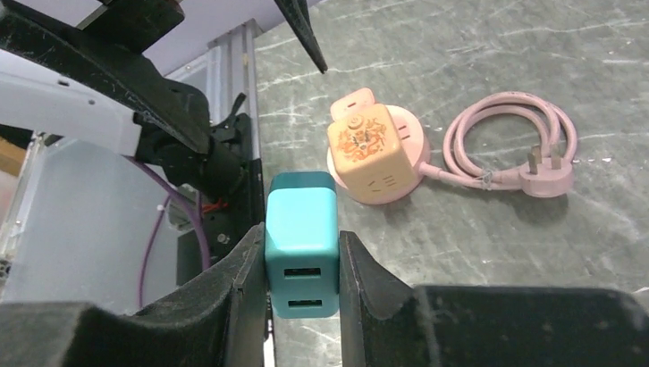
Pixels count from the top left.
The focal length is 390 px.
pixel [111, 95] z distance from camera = 214 mm
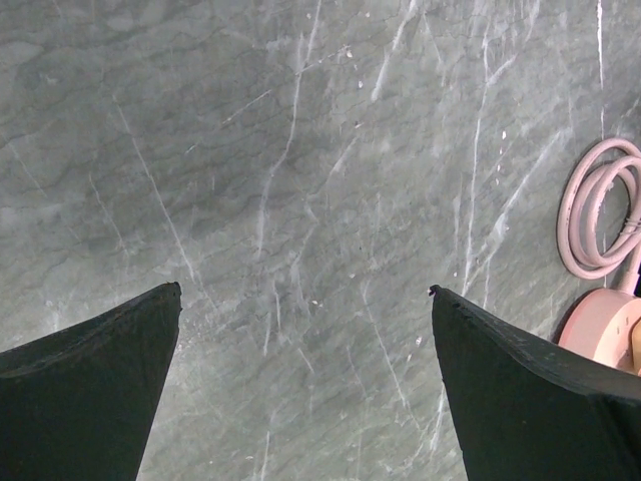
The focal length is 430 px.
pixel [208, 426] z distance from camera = 231 mm
